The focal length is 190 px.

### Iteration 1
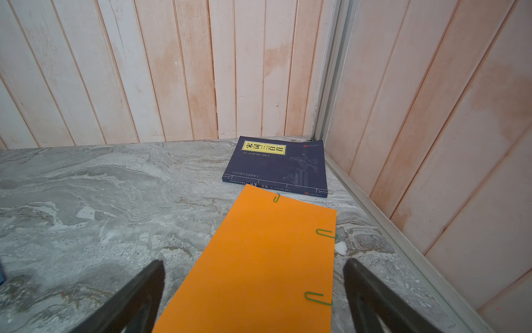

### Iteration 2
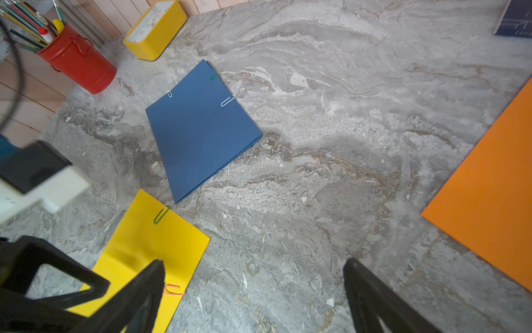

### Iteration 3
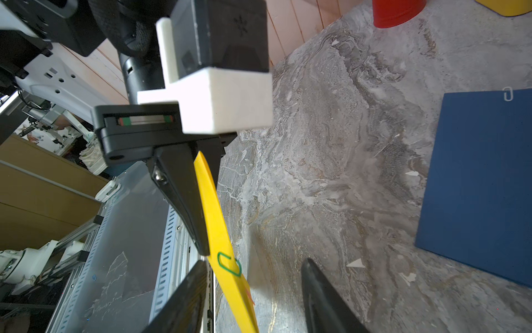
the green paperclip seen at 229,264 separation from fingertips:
0.026 metres
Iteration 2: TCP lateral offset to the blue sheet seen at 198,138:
left by 0.094 metres
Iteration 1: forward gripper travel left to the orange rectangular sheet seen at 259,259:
0.089 metres
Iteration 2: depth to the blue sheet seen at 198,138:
0.299 metres
